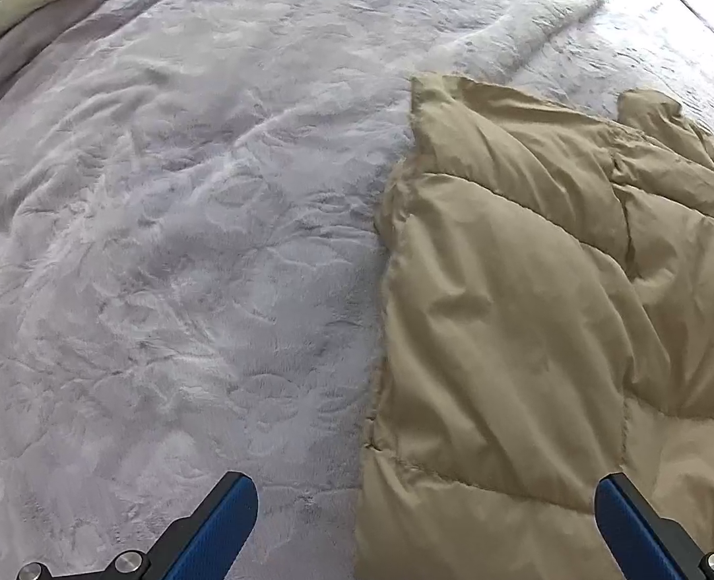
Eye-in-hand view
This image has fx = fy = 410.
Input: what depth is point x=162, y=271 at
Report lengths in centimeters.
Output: 22.3 cm.
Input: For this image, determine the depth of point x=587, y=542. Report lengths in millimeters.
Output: 98 mm.
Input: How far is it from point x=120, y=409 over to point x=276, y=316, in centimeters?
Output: 10.6 cm.
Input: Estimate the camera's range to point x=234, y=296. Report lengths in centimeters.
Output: 21.6 cm.
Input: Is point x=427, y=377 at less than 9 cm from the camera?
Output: No.
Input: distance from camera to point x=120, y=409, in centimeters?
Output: 19.5 cm.
